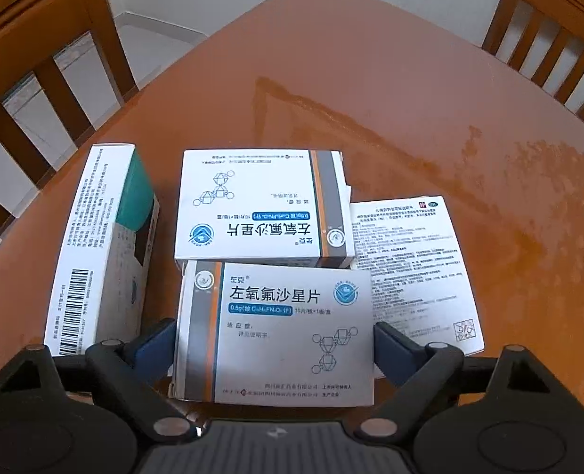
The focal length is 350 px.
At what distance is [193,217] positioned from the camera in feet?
0.524

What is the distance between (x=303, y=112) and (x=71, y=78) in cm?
156.3

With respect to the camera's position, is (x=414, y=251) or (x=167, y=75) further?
(x=167, y=75)

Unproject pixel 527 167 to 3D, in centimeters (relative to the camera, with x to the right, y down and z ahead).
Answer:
(20.9, -6.3, 25.6)

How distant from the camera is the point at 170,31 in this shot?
1351 mm

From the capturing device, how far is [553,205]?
242 millimetres

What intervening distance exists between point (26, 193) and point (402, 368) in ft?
4.479

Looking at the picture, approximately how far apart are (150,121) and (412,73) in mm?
232

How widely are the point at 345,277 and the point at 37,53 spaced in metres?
0.406

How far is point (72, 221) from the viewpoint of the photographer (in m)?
0.132

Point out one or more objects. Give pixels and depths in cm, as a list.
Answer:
- teal-sided box [100,251]: 12.8 cm
- bench [500,204]: 23.4 cm

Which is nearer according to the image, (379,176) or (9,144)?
(379,176)

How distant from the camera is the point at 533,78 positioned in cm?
68.3

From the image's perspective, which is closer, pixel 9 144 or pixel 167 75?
pixel 167 75

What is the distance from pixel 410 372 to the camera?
3.90 inches

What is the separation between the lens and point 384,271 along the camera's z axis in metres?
0.180

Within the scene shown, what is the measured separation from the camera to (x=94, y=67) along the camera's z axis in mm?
1288

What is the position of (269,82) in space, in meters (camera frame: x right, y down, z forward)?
(-0.017, -0.124, 0.261)
